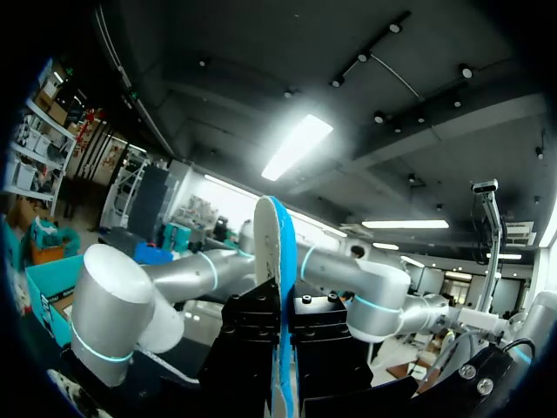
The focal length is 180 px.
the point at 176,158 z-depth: 4579 millimeters
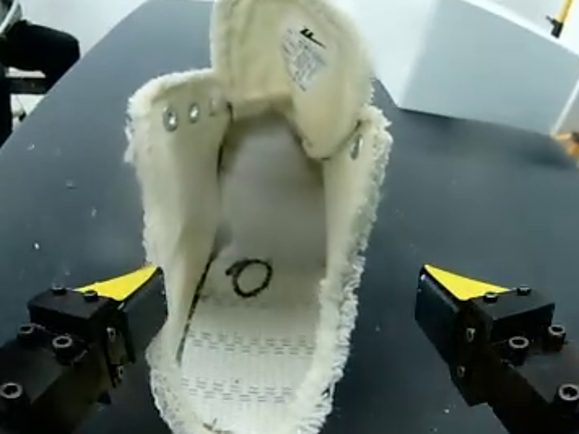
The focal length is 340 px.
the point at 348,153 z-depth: 143 millimeters
